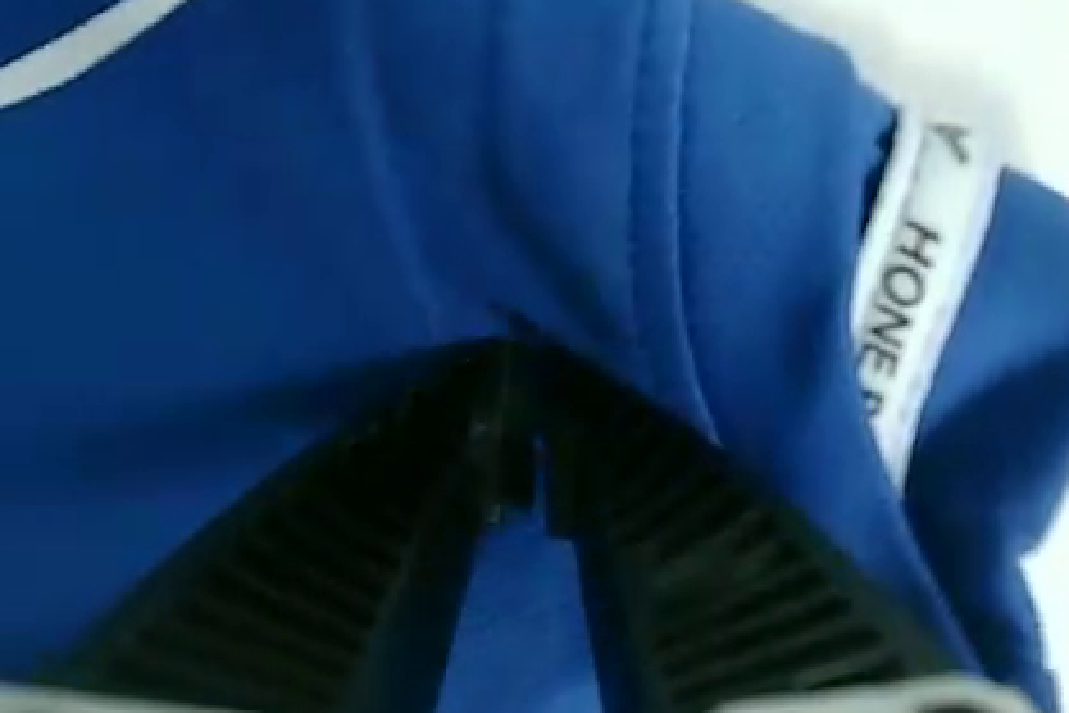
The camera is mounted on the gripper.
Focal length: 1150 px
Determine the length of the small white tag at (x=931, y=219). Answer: About 33 millimetres.
